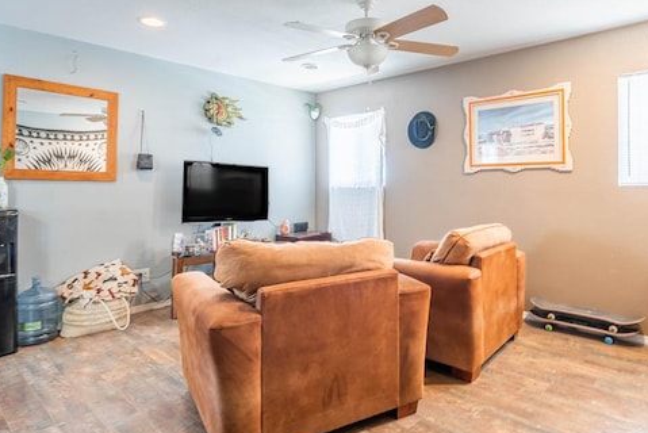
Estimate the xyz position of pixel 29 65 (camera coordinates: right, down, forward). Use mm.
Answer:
(-2286, -1176, 3444)

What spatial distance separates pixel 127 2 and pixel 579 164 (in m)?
3.55

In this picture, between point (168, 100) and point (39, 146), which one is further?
point (168, 100)

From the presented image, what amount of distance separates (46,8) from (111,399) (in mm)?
2607

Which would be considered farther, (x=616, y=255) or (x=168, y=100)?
(x=168, y=100)

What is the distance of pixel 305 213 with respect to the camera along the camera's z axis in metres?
5.52

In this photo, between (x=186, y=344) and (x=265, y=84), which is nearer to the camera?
(x=186, y=344)

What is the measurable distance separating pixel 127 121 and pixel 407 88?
9.13 ft

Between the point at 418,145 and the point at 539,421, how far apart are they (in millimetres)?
2942

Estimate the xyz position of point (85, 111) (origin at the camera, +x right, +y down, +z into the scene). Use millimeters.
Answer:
(-2011, -891, 3726)

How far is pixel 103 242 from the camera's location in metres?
3.88

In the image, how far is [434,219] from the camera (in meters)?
4.30

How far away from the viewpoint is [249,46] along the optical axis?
3723 millimetres

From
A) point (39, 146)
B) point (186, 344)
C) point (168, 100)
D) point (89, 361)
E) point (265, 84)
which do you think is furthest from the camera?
point (265, 84)

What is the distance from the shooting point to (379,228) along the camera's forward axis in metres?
4.77

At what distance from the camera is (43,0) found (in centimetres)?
289

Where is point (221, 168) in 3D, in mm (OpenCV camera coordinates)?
(-1047, -495, 4427)

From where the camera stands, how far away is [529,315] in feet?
11.6

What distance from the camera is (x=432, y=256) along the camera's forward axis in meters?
2.73

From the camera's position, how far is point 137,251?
4075 mm

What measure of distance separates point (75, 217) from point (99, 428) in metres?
2.15

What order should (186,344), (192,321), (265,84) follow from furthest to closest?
(265,84) → (186,344) → (192,321)

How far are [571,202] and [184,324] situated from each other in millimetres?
3062
